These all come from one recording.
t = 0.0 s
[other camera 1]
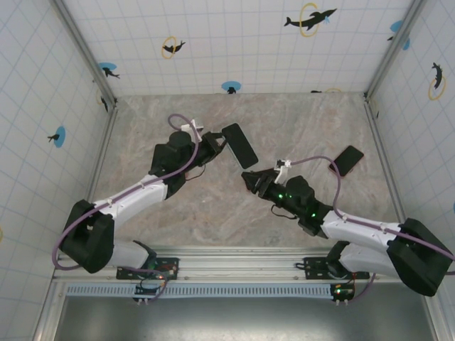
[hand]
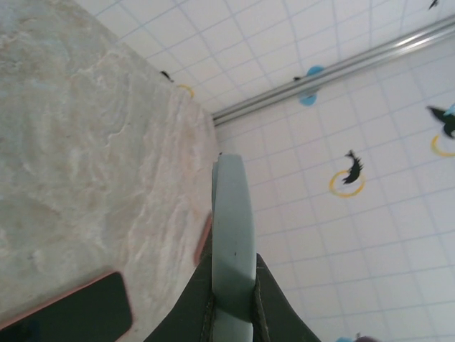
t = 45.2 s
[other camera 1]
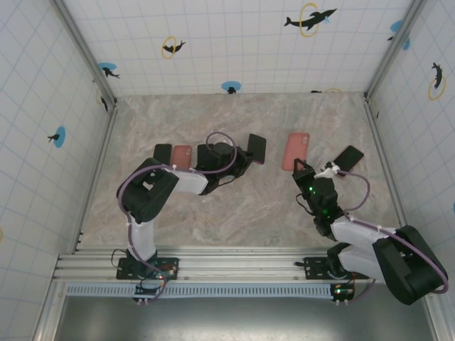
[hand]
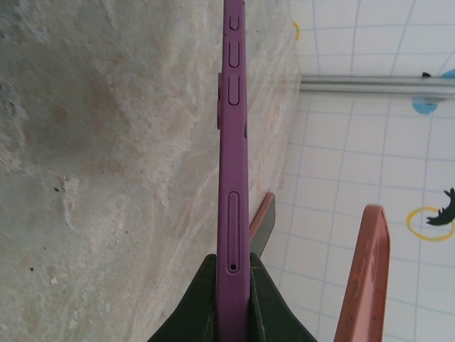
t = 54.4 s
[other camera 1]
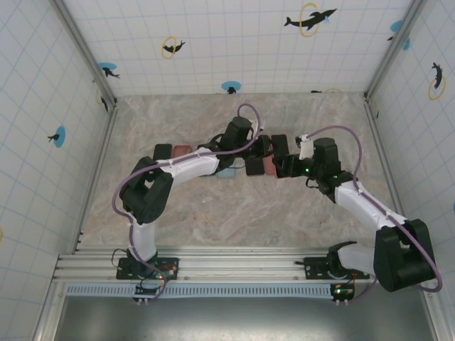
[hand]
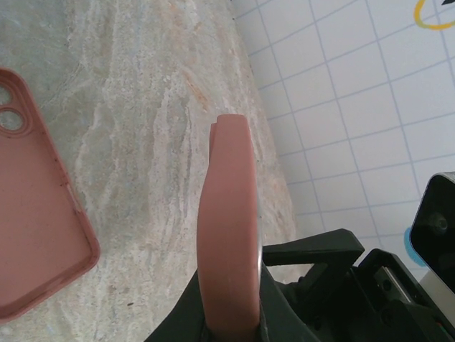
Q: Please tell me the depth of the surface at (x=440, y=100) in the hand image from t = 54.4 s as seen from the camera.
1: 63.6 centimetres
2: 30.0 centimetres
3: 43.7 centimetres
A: 3
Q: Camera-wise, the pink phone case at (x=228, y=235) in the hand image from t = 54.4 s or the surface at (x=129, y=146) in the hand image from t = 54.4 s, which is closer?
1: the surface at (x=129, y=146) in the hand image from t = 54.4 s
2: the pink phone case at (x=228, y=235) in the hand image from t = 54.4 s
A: 2
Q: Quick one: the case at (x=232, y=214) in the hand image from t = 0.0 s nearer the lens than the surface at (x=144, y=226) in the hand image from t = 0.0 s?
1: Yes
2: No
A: 1
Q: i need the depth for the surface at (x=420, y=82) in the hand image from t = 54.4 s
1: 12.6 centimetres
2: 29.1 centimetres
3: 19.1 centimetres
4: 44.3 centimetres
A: 4
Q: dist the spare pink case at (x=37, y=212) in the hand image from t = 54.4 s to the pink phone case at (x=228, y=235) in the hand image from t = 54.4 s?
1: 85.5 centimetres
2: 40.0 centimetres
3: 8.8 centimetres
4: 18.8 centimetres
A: 4
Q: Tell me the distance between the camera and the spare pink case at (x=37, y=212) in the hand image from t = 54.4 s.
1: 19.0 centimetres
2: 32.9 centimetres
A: 1
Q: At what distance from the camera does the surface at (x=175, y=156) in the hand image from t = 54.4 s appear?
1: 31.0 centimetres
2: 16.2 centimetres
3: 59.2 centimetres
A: 1
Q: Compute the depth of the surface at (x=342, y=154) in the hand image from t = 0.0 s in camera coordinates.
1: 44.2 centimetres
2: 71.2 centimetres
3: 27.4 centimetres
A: 2
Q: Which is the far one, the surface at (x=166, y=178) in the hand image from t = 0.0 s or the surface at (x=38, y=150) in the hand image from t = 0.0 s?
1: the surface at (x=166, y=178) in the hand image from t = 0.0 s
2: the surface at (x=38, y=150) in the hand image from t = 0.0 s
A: 1
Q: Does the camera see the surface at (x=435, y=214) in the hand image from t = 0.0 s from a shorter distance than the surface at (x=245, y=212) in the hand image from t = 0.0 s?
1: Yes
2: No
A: 2
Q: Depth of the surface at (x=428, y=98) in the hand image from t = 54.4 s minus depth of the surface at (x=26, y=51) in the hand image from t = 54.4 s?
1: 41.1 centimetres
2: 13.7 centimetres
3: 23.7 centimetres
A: 3
